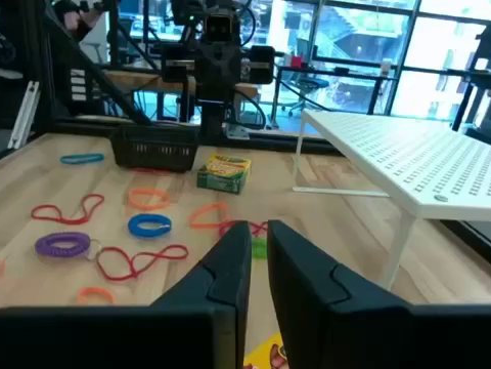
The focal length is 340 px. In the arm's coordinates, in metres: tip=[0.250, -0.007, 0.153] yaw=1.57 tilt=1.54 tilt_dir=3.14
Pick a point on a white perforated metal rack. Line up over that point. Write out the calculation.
White perforated metal rack: pixel (452, 178)
Spot straight below the gripper: below the picture
Error right in the picture: about 0.186 m
Error up in the picture: about 0.176 m
Picture right, in the arm's axes = (cos(yaw), sin(yaw)) = (cos(1.57), sin(1.57)) = (0.001, 1.000)
Picture up, in the arm's axes = (-sin(yaw), cos(yaw)) = (-1.000, 0.001)
Move = error right * picture right + error up * picture up = 0.186 * (0.001, 1.000) + 0.176 * (-1.000, 0.001) = (-0.176, 0.186) m
Goal = tip + move = (0.250, -0.007) + (-0.176, 0.186) = (0.074, 0.179) m
Length of the move = sqrt((-0.176)^2 + 0.186^2) = 0.256 m
Lined up to begin with (within 0.02 m)? 0.256 >= 0.02, so no
